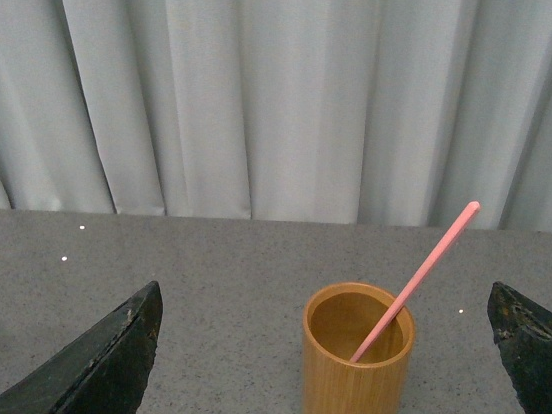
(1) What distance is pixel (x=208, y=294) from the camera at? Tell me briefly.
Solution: The depth of pixel (x=208, y=294) is 0.498 metres.
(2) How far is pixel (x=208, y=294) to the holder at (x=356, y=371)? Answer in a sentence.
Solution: The segment joining pixel (x=208, y=294) and the holder at (x=356, y=371) has a length of 0.272 metres.
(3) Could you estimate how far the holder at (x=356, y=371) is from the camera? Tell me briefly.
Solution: The camera depth at the holder at (x=356, y=371) is 0.263 metres.
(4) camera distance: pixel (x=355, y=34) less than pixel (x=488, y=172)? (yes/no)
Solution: Yes.
